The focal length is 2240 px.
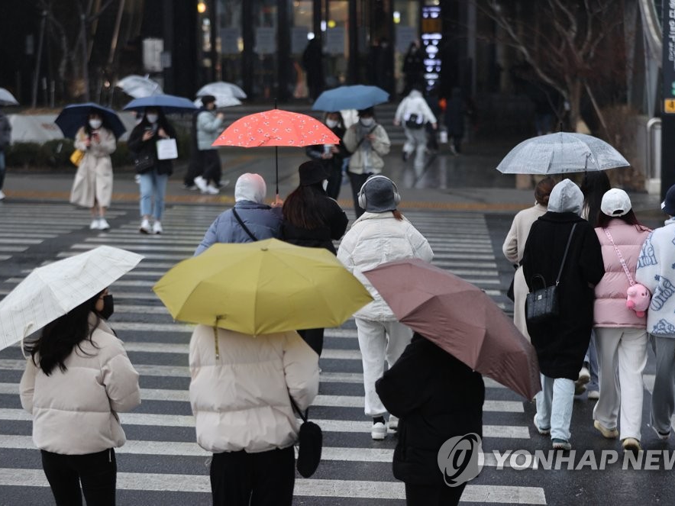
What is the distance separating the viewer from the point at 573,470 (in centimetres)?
1434

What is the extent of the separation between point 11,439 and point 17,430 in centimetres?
39

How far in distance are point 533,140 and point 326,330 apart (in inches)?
183

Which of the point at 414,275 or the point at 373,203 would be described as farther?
the point at 373,203

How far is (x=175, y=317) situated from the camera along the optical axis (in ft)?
30.1

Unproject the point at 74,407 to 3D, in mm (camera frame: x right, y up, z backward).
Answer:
(-1185, -695, -10091)

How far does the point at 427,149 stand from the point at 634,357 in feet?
155

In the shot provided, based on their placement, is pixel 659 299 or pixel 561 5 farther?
pixel 561 5

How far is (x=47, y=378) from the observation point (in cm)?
1015

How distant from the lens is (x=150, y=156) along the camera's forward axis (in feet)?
108

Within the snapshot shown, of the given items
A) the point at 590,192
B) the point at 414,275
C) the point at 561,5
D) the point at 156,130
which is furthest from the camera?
the point at 561,5

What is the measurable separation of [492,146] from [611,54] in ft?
42.5

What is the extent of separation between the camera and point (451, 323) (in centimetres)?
952

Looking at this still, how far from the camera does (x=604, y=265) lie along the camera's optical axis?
14786mm

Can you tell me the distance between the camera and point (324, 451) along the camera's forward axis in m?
15.1

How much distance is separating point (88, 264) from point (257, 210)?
6.17m

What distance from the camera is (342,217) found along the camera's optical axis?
53.7 ft

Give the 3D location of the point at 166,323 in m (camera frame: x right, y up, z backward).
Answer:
(-1.74, -0.71, -22.78)

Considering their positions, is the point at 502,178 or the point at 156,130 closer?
the point at 156,130

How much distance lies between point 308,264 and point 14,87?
6690 centimetres

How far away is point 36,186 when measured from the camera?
47.0 metres

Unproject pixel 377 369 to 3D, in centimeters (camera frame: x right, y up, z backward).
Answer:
(28, -80, -1553)

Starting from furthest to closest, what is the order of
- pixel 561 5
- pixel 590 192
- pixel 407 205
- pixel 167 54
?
1. pixel 167 54
2. pixel 561 5
3. pixel 407 205
4. pixel 590 192
